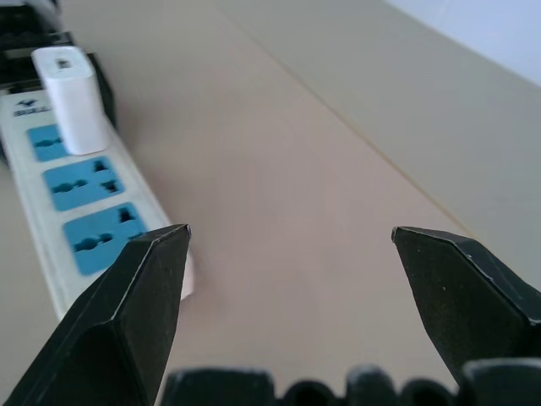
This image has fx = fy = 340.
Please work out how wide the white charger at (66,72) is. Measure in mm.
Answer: 26 mm
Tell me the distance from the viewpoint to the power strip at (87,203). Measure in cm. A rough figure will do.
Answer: 19 cm
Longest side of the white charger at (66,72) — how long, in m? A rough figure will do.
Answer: 0.06 m
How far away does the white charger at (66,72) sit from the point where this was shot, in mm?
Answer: 182 mm
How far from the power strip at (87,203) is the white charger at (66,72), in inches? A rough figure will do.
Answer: 3 in
